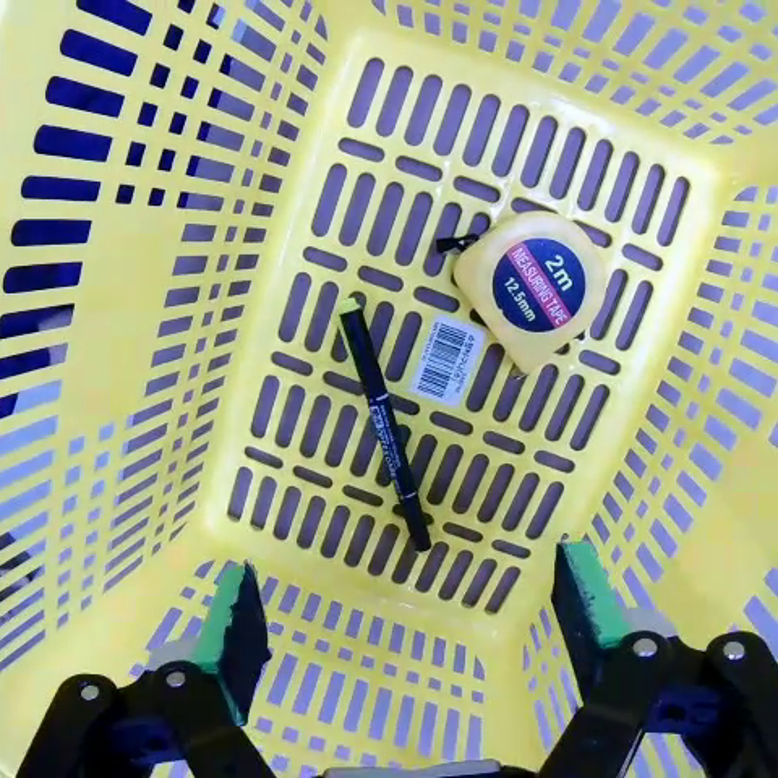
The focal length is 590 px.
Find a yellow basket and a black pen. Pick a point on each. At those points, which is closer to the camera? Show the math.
Yellow basket: at (148, 190), depth ≈ 16.2 cm
Black pen: at (354, 323), depth ≈ 26.5 cm
Depths: 16.2 < 26.5
Answer: yellow basket
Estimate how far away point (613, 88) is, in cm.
20.3
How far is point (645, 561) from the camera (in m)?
0.214
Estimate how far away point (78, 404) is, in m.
0.172
